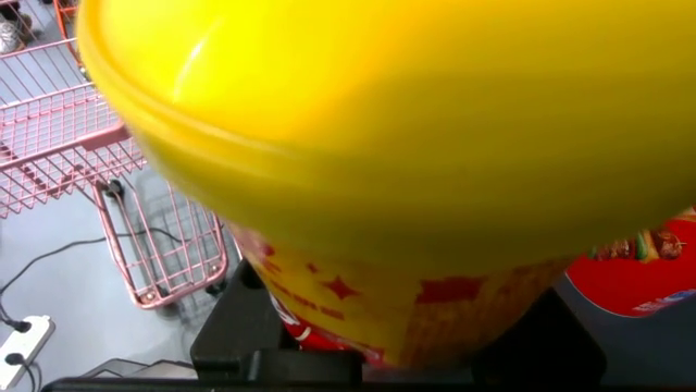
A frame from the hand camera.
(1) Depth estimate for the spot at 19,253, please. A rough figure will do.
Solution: 1.3 meters
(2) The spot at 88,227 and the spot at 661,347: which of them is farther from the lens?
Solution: The spot at 88,227
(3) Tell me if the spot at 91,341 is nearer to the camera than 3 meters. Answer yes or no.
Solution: Yes
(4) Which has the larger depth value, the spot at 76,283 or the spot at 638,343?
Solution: The spot at 76,283
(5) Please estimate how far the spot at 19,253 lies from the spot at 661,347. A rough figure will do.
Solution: 1.8 meters
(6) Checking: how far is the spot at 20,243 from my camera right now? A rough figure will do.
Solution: 1.4 meters
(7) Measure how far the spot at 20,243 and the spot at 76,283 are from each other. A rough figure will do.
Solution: 0.3 meters
